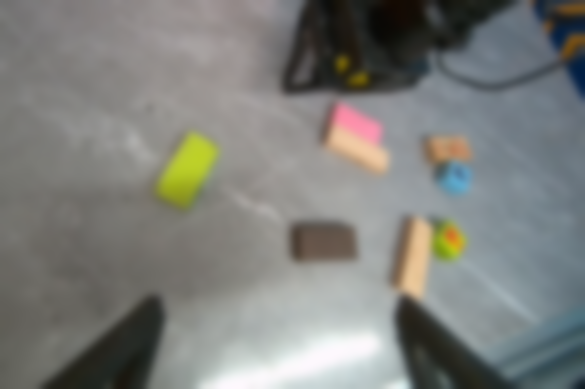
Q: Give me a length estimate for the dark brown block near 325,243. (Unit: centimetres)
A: ~6.2 cm.
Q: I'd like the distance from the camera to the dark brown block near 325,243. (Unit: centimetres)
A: ~22.6 cm.
